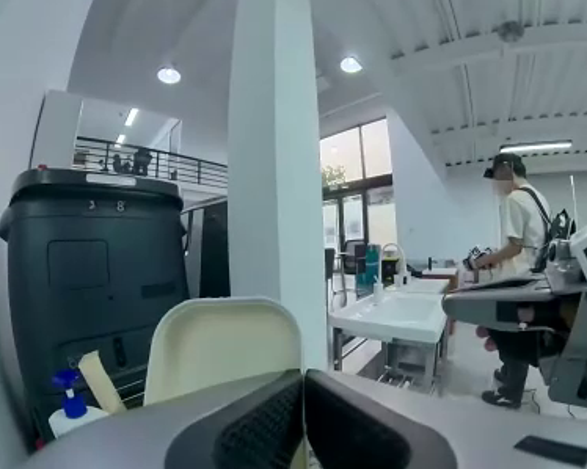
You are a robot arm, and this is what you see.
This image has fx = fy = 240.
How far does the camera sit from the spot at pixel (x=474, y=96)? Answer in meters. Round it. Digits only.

2.30

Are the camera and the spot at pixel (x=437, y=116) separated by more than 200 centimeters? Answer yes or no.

yes

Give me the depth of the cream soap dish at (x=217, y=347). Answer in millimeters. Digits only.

116

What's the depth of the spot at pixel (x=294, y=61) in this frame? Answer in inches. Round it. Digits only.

28

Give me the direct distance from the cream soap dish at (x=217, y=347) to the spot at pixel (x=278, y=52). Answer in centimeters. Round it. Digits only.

83

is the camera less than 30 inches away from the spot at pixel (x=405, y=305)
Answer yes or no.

no

